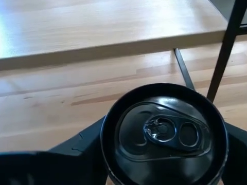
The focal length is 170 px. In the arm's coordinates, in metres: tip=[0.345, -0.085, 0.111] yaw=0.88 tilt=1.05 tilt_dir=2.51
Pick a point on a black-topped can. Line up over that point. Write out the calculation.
Black-topped can: at (163, 130)
Going straight down, the gripper lands at: (164, 121)
Offset right in the image ≈ -0.001 m
Offset up in the image ≈ -0.018 m
Image right, in the arm's axes = (cos(yaw), sin(yaw)) = (cos(0.88), sin(0.88)) = (0.637, 0.771)
Image up, in the arm's axes = (-sin(yaw), cos(yaw)) = (-0.771, 0.637)
Move = offset right · image right + offset up · image up = -0.001 · (0.637, 0.771) + (-0.018) · (-0.771, 0.637) = (0.013, -0.012) m
New position = tip + move = (0.345, -0.085) + (0.013, -0.012) = (0.358, -0.097) m
Distance to move = √(0.013² + (-0.012)²) = 0.018 m
Lined up before moving (within 0.02 m)? 0.018 < 0.02, so yes
